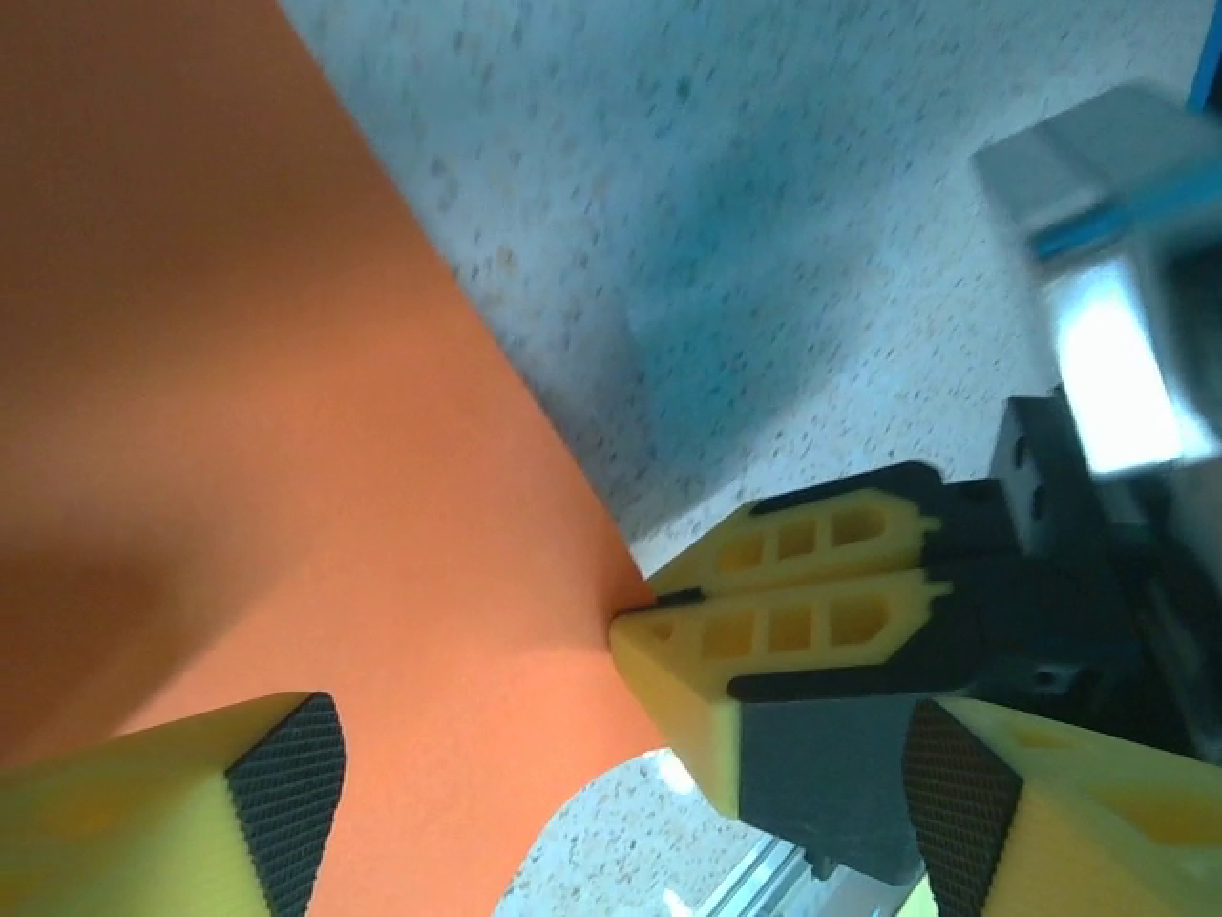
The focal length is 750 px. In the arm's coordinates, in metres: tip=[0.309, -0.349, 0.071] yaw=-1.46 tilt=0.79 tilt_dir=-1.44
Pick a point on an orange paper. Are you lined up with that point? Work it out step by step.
Orange paper: pixel (287, 478)
Where the gripper would land if lowered vertically: (404, 564)
Error right in the picture ≈ -0.015 m
Error up in the picture ≈ 0.021 m
Picture right, in the arm's axes = (cos(yaw), sin(yaw)) = (cos(-1.46), sin(-1.46)) = (0.111, -0.994)
Picture up, in the arm's axes = (-sin(yaw), cos(yaw)) = (0.994, 0.111)
Move = error right × picture right + error up × picture up = -0.015 × (0.111, -0.994) + 0.021 × (0.994, 0.111) = (0.019, 0.017) m
Target = tip + move = (0.309, -0.349) + (0.019, 0.017) = (0.328, -0.332) m
Length of the move = √(0.019² + 0.017²) = 0.025 m
Lined up (within 0.02 m)? 0.025 ≥ 0.02, so no
